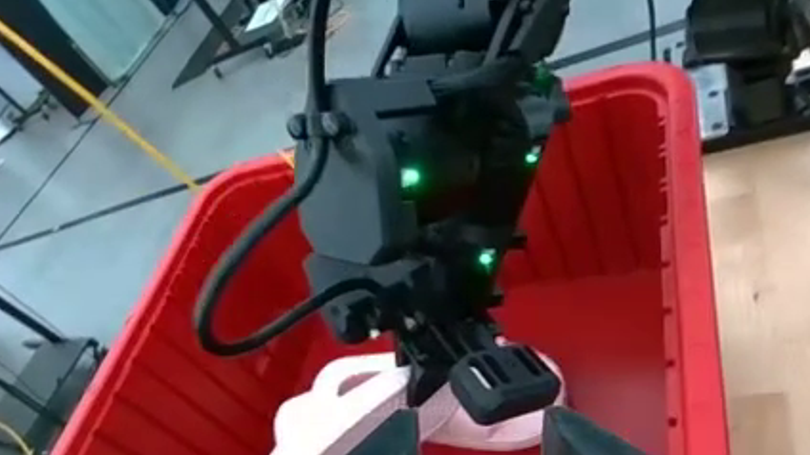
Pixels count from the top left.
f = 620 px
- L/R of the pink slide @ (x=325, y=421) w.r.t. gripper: left
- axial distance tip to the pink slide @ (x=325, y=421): 27.2 cm
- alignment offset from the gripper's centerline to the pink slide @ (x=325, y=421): 7.6 cm left, then 15.1 cm down
